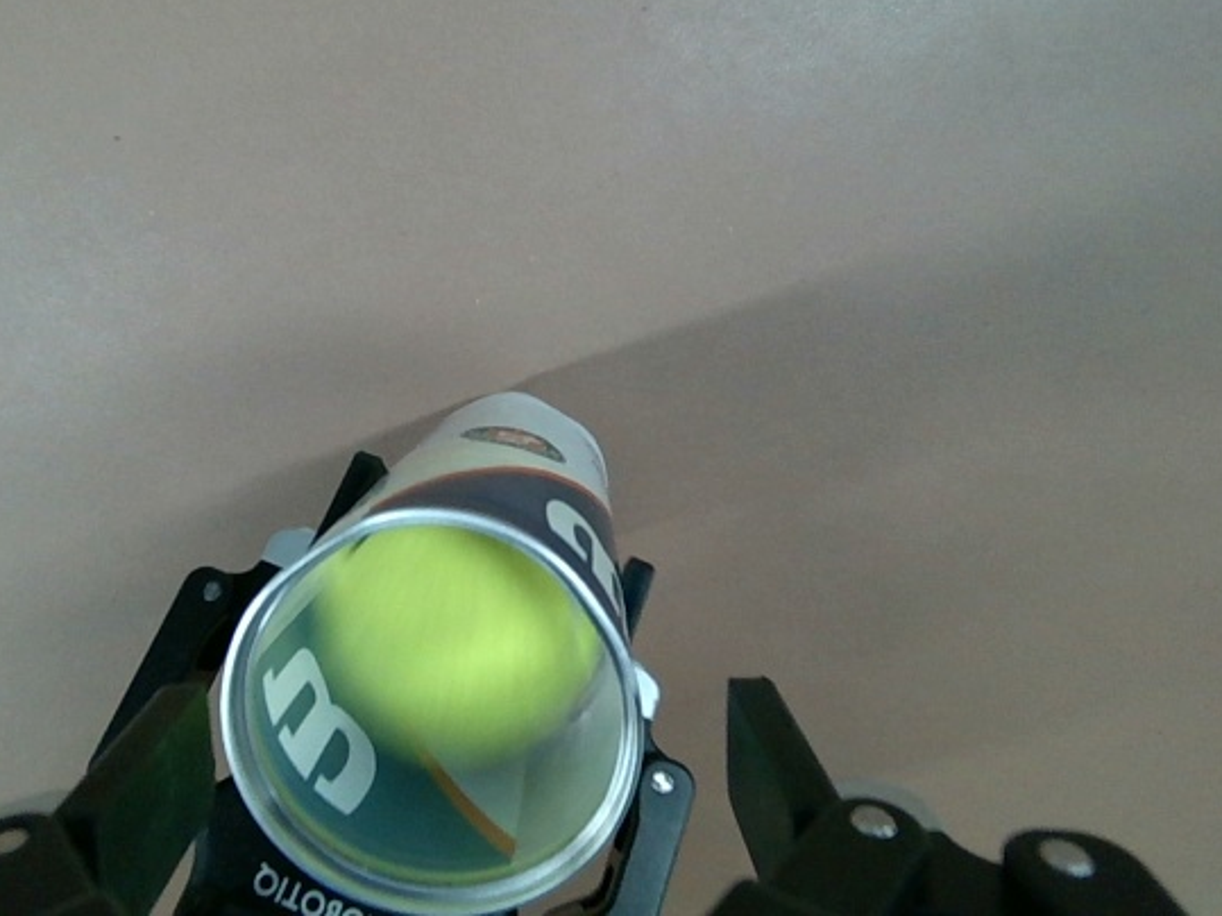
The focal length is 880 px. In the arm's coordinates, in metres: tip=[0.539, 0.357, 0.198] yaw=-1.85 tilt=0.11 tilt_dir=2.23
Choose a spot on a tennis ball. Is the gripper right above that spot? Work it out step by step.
Tennis ball: pixel (461, 654)
Going straight down, the gripper lands at: (484, 630)
Error right in the picture ~ -0.006 m
Error up in the picture ~ -0.005 m
Picture right, in the arm's axes = (cos(yaw), sin(yaw)) = (cos(-1.85), sin(-1.85)) = (-0.276, -0.961)
Picture up, in the arm's axes = (-sin(yaw), cos(yaw)) = (0.961, -0.276)
Move = error right * picture right + error up * picture up = -0.006 * (-0.276, -0.961) + (-0.005) * (0.961, -0.276) = (-0.003, 0.007) m
Goal = tip + move = (0.539, 0.357) + (-0.003, 0.007) = (0.536, 0.364) m
Length of the move = sqrt((-0.003)**2 + 0.007**2) = 0.008 m
Lined up (within 0.02 m)? 0.008 < 0.02, so yes
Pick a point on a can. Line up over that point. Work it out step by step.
Can: pixel (416, 826)
Going straight down, the gripper lands at: (484, 630)
Error right in the picture ~ -0.013 m
Error up in the picture ~ -0.033 m
Picture right, in the arm's axes = (cos(yaw), sin(yaw)) = (cos(-1.85), sin(-1.85)) = (-0.276, -0.961)
Picture up, in the arm's axes = (-sin(yaw), cos(yaw)) = (0.961, -0.276)
Move = error right * picture right + error up * picture up = -0.013 * (-0.276, -0.961) + (-0.033) * (0.961, -0.276) = (-0.028, 0.022) m
Goal = tip + move = (0.539, 0.357) + (-0.028, 0.022) = (0.511, 0.379) m
Length of the move = sqrt((-0.028)**2 + 0.022**2) = 0.036 m
Lined up before moving (within 0.02 m)? 0.036 >= 0.02, so no
